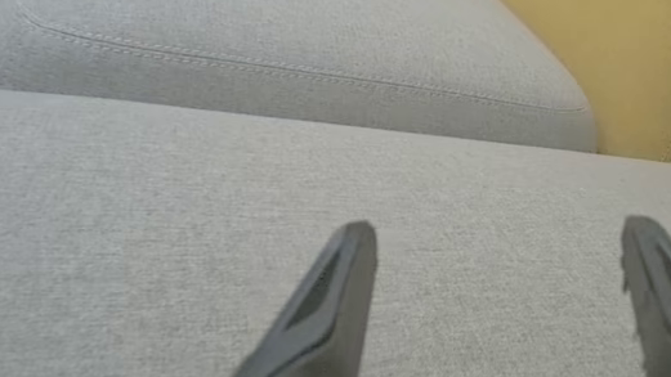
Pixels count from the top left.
**Which is nearer to the camera, would you say: point column 244, row 108 or point column 195, row 237? Answer in a sentence.**
The nearer to the camera, of point column 244, row 108 and point column 195, row 237, is point column 195, row 237.

**Between point column 132, row 174 and point column 654, row 242, which is nearer the lens? Answer in a sentence.**
From the camera's viewpoint, the closer of point column 654, row 242 and point column 132, row 174 is point column 654, row 242.

**Point column 651, row 297 or point column 197, row 266: which one is nearer the camera? Answer in a sentence.**
Between point column 651, row 297 and point column 197, row 266, the one more in the foreground is point column 651, row 297.

**How far away from the viewer does point column 410, row 8 sit? Answer in a sentence.**
The camera sees point column 410, row 8 at a depth of 63.4cm.

